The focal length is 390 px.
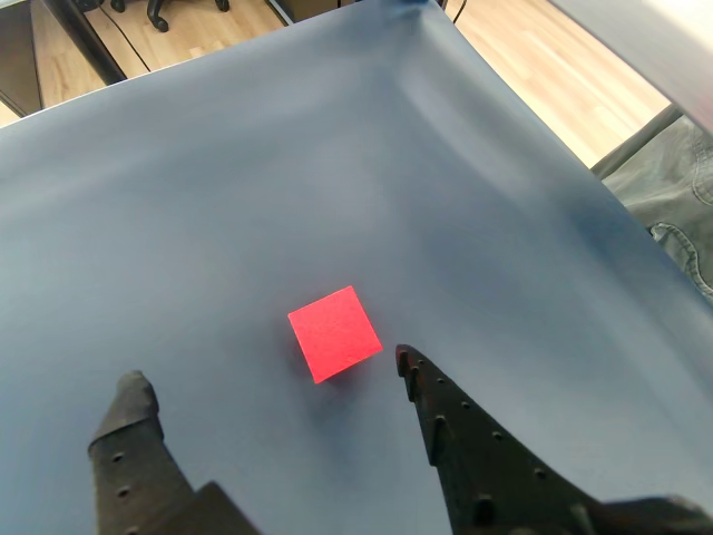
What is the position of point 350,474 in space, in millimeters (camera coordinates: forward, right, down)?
(176, -2, 91)

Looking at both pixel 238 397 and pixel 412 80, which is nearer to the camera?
pixel 238 397

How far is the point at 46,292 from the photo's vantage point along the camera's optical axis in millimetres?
207

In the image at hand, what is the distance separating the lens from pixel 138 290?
20.8 centimetres

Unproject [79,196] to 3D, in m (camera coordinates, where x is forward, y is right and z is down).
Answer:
(0.228, -0.162, -0.045)

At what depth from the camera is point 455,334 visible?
201 millimetres

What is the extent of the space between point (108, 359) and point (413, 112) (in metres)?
0.23

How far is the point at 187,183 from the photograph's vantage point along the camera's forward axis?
23.3 cm

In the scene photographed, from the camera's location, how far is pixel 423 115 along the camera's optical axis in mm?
254

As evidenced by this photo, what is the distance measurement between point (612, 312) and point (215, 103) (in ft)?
0.88

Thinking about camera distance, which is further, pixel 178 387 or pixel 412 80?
pixel 412 80

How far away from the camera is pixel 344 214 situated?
227 millimetres

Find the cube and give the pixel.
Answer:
(333, 333)

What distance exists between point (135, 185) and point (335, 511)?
208 millimetres

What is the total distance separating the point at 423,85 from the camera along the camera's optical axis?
26.3 centimetres

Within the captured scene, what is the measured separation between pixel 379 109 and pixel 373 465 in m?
0.21

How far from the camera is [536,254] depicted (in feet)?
0.71
